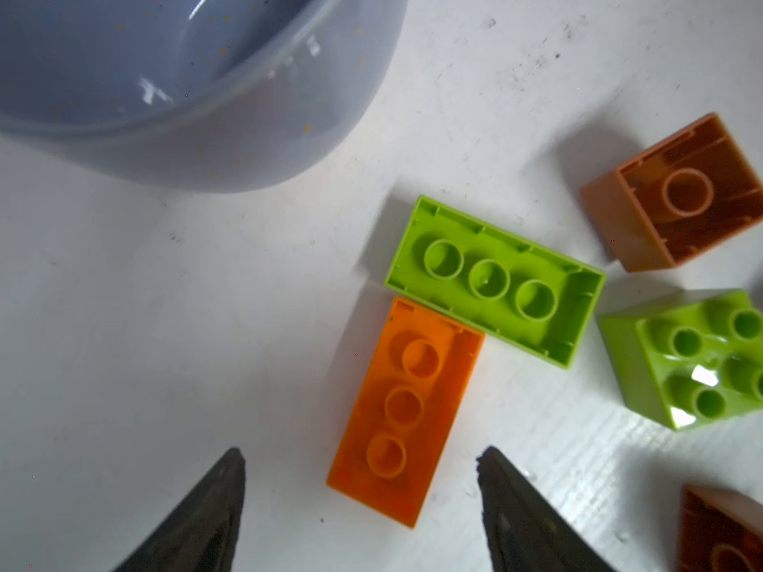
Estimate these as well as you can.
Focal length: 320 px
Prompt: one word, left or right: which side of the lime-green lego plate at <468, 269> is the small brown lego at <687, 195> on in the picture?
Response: right

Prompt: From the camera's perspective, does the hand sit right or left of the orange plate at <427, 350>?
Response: left

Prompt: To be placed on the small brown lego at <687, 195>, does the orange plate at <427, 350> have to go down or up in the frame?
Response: up

